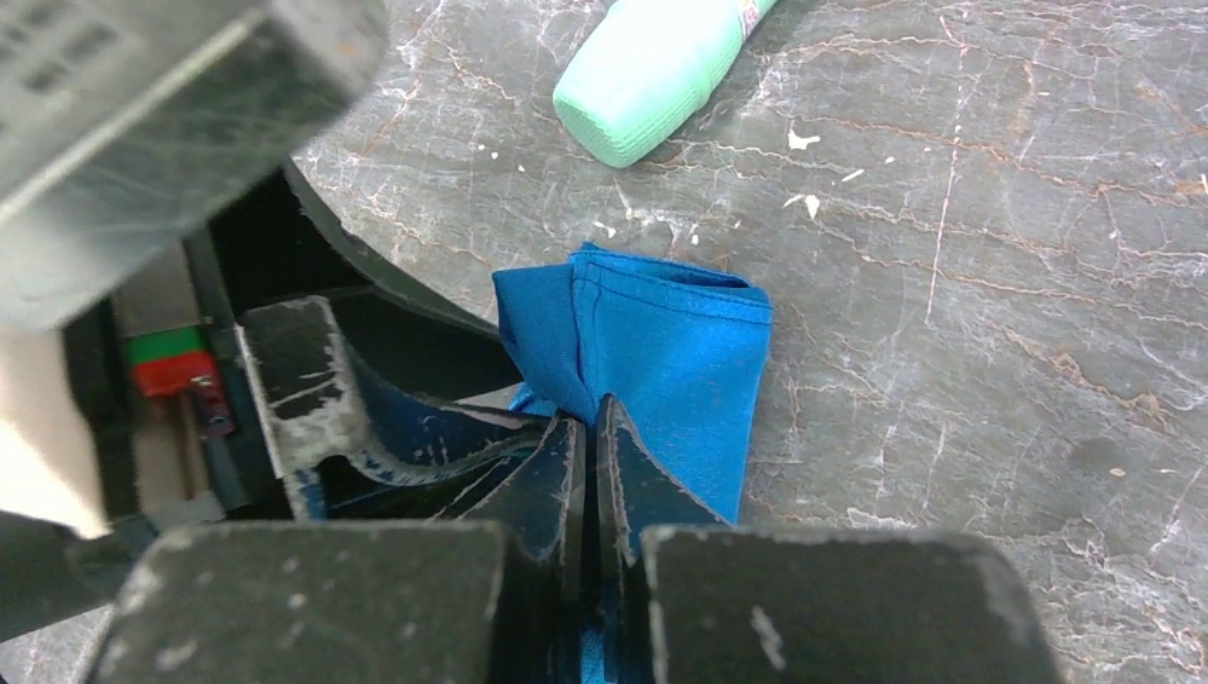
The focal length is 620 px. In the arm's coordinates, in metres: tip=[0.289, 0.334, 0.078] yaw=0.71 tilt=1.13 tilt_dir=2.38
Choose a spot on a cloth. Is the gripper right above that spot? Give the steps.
Cloth: pixel (640, 328)
Spot straight below the gripper: (638, 437)
Offset right in the image ≈ 0.012 m
Offset up in the image ≈ 0.021 m
Image right, in the arm's axes = (cos(yaw), sin(yaw)) = (cos(0.71), sin(0.71)) = (0.758, 0.652)
Image up, in the arm's axes = (-sin(yaw), cos(yaw)) = (-0.652, 0.758)
Move = offset right × image right + offset up × image up = 0.012 × (0.758, 0.652) + 0.021 × (-0.652, 0.758) = (-0.005, 0.024) m
Goal = tip + move = (0.289, 0.334) + (-0.005, 0.024) = (0.284, 0.358) m
Distance to move = √((-0.005)² + 0.024²) = 0.025 m
Lined up (within 0.02 m)? 0.025 ≥ 0.02, so no
